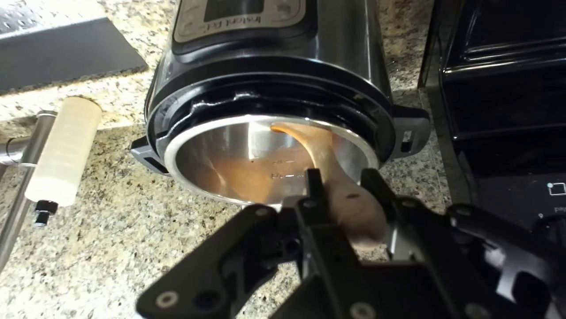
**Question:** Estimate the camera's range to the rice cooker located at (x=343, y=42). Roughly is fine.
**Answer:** 10 inches

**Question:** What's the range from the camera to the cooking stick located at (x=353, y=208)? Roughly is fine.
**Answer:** 5 inches

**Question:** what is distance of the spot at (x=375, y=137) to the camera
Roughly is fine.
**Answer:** 11 inches

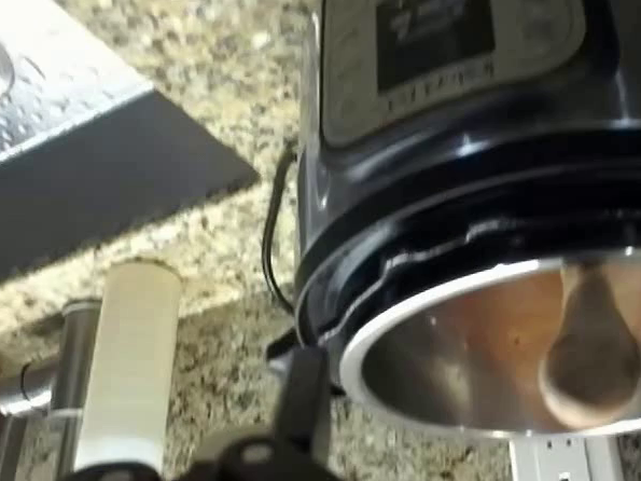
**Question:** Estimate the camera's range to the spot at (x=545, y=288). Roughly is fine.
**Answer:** 16 inches

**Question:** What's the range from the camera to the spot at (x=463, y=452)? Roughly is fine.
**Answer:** 20 inches

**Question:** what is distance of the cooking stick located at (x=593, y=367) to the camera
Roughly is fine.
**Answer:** 14 inches

